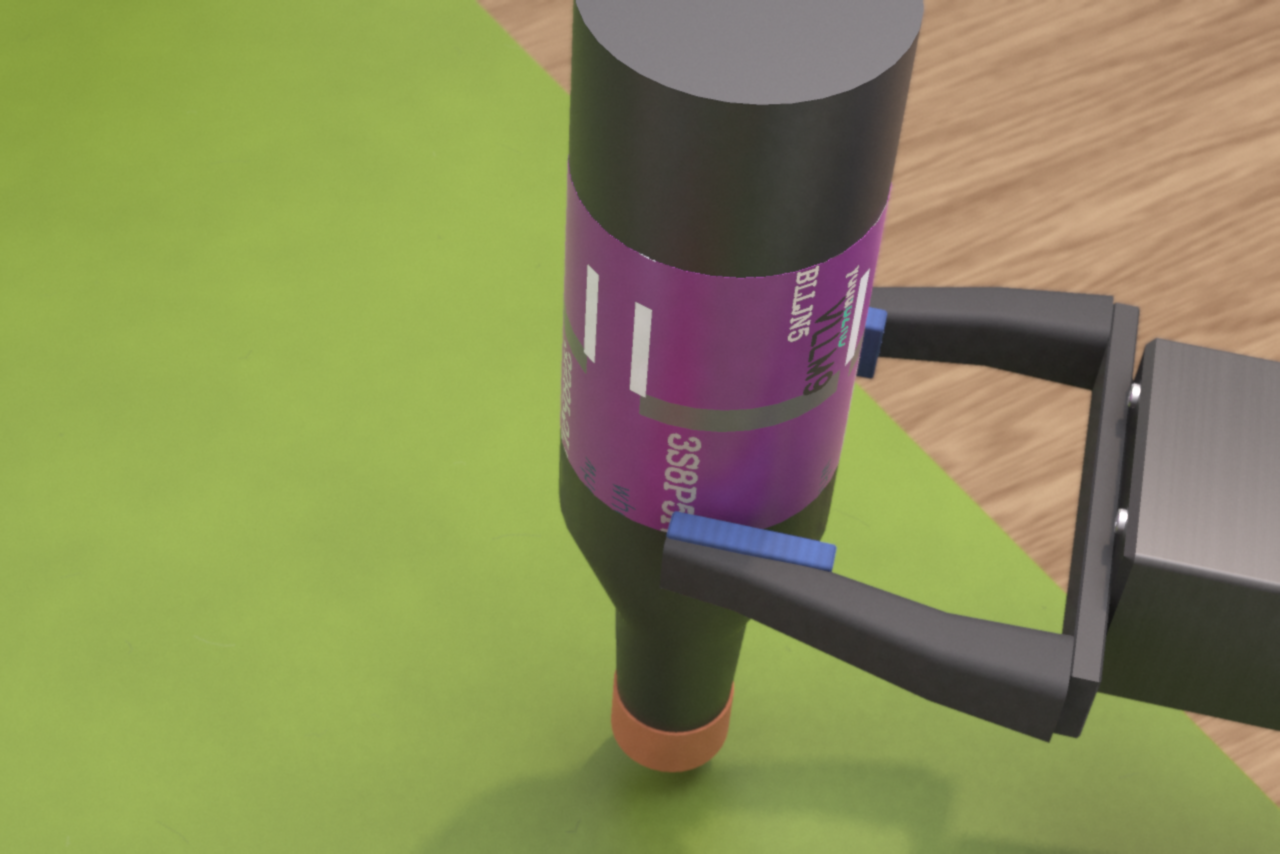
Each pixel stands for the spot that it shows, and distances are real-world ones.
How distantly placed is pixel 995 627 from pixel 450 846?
180 mm

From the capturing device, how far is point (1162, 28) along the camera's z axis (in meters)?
1.949

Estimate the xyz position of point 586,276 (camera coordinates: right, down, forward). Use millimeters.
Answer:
(-10, -28, 393)

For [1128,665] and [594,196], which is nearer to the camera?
[594,196]

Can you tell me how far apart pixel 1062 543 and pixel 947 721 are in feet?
3.141

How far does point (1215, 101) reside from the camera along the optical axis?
6.121 feet

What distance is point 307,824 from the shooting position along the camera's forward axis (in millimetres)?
534

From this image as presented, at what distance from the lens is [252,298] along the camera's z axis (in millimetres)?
682

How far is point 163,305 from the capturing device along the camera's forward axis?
68.0 cm

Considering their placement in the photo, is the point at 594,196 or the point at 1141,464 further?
the point at 1141,464

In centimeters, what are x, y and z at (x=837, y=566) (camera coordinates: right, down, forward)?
(5.6, 3.9, 59.5)

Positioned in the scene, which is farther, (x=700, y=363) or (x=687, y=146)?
(x=700, y=363)

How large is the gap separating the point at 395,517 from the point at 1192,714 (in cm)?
89.4

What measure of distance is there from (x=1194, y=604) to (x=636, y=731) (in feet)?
0.524

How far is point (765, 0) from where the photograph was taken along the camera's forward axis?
359 mm

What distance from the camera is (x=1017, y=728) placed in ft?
1.348

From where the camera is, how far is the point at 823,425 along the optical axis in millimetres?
418

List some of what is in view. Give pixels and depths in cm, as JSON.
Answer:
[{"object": "bottle", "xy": [714, 304], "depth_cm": 37.8}]
